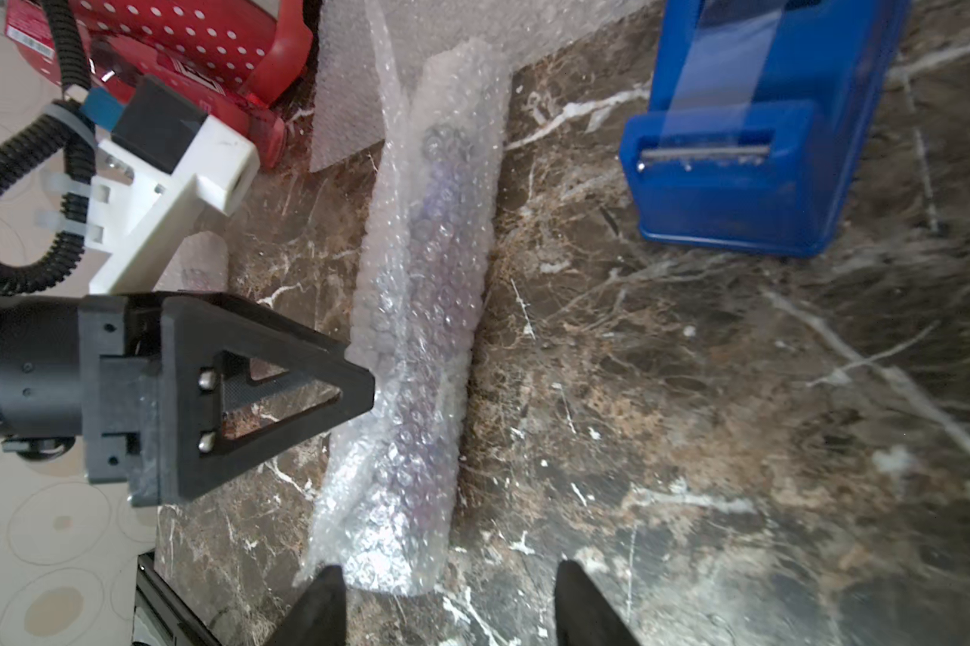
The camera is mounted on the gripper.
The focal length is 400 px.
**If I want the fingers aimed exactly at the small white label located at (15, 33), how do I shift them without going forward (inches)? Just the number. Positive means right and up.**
(-11.8, +5.9)

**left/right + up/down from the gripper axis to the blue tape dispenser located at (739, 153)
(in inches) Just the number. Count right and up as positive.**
(+2.9, +3.4)

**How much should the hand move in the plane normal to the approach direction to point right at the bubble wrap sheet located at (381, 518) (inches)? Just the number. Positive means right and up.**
(-1.3, -2.6)

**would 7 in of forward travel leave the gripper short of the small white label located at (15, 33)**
Yes.

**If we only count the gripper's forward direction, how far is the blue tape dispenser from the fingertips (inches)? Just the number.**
2.1

